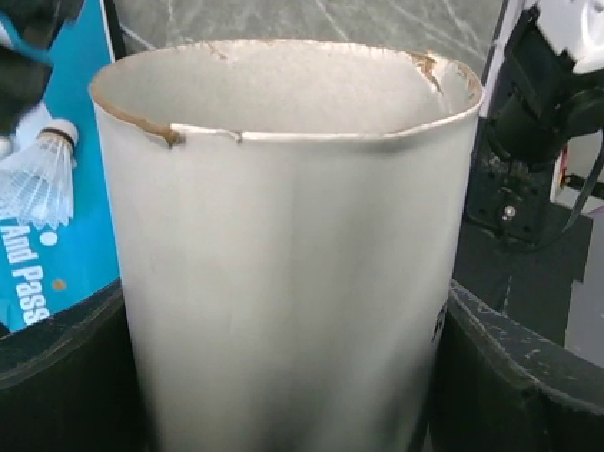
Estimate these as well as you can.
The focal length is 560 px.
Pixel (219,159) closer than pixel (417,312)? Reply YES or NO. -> YES
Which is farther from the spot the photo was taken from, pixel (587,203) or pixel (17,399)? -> pixel (587,203)
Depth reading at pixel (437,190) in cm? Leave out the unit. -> 8.4
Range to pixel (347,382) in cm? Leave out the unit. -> 9.0
